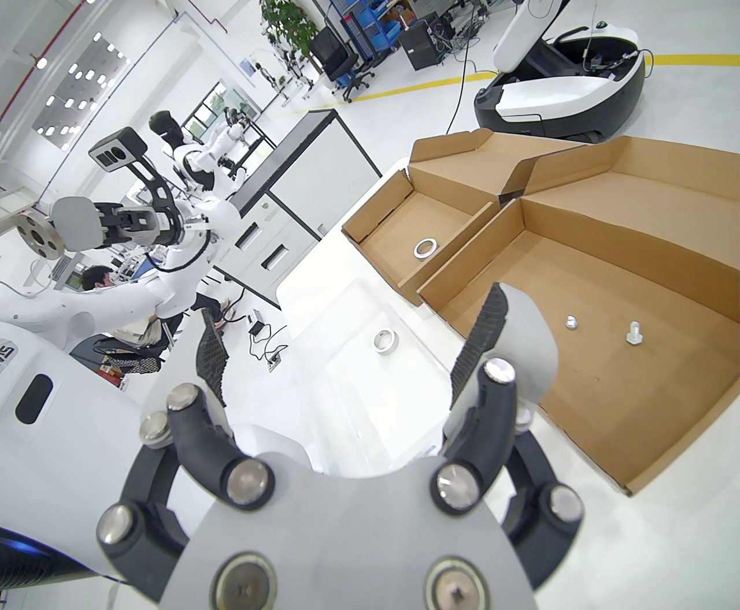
Q: For this image, determine the depth of the spot at pixel 344,137.
(1) 95 centimetres (2) 46 centimetres
A: 1
Q: Is the spot at pixel 552,106 less than 200 centimetres from the camera?
(1) No (2) Yes
A: 2
Q: What is the depth value of the spot at pixel 70,543?
(1) 48 centimetres (2) 16 centimetres (3) 27 centimetres
A: 3
Q: Which of these two is further from the camera: the spot at pixel 492,428, the spot at pixel 376,122?
(1) the spot at pixel 376,122 (2) the spot at pixel 492,428
A: 1
Q: How far apart are the spot at pixel 70,543 and the spot at pixel 376,122 in real space, point to point?
(1) 236 centimetres (2) 375 centimetres
A: 2
